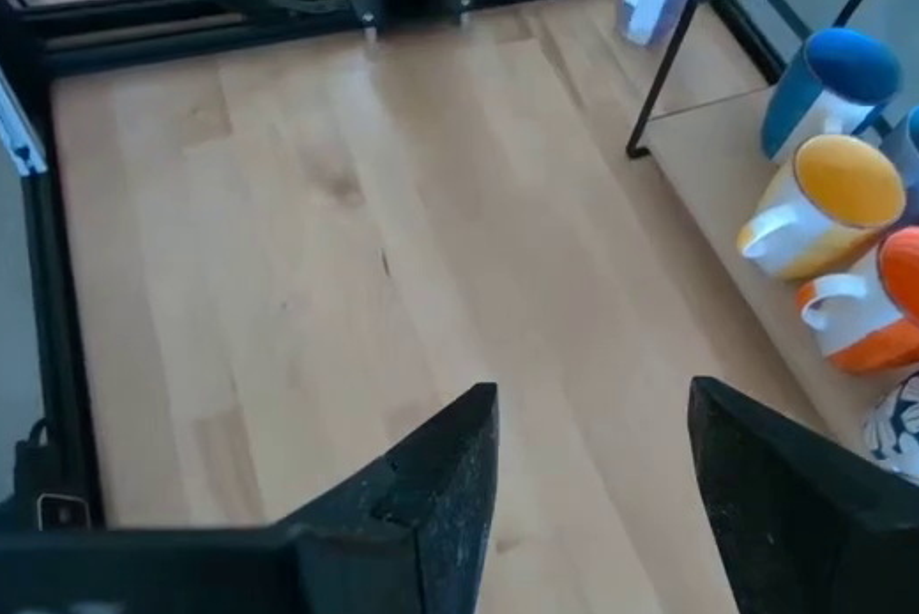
**If I wanted my jaws lined up with the white handle at (836, 285), how far would I slide sideways?
a: 19.4 cm right
b: 19.4 cm left**
a

**depth of the white handle at (836, 285)
a: 18.5 cm
b: 39.5 cm**
b

